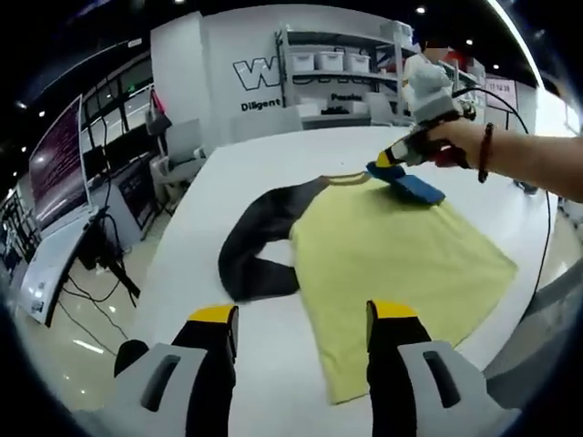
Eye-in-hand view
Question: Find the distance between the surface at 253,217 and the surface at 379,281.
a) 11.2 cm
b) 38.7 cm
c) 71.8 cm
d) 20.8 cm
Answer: d) 20.8 cm

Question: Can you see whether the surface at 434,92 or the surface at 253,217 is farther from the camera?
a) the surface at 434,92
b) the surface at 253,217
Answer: b) the surface at 253,217

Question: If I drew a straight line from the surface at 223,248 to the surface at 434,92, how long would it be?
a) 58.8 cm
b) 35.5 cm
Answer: b) 35.5 cm

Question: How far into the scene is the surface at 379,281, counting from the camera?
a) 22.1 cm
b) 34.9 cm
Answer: a) 22.1 cm

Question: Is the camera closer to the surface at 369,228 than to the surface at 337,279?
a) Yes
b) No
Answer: b) No

